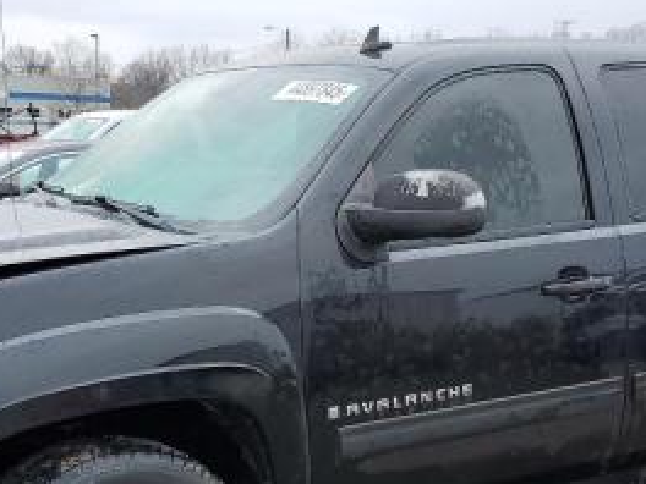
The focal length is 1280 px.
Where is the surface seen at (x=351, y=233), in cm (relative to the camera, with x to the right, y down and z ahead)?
(8, -2, 365)

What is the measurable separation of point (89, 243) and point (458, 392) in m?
1.18

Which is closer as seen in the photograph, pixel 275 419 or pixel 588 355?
pixel 275 419

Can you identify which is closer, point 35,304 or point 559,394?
point 35,304

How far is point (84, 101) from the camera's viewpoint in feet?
201

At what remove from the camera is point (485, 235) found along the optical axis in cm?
397

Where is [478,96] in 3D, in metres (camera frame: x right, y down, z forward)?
(0.49, -0.46, 4.12)

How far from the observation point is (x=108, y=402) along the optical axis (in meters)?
3.18

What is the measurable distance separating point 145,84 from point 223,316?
7251 centimetres

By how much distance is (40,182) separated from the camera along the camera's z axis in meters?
4.57

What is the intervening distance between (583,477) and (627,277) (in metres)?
0.68

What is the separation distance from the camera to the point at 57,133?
13.8 metres

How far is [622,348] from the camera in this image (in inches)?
164

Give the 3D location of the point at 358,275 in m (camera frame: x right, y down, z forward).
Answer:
(0.10, 0.09, 3.64)

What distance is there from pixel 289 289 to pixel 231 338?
0.25 m

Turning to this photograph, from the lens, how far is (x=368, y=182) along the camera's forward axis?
3.77 meters

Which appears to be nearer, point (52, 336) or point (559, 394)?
point (52, 336)

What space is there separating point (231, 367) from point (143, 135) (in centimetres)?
141

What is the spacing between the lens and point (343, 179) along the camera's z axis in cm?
372

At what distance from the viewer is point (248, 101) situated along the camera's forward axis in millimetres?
4297

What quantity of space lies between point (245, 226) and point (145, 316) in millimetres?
466
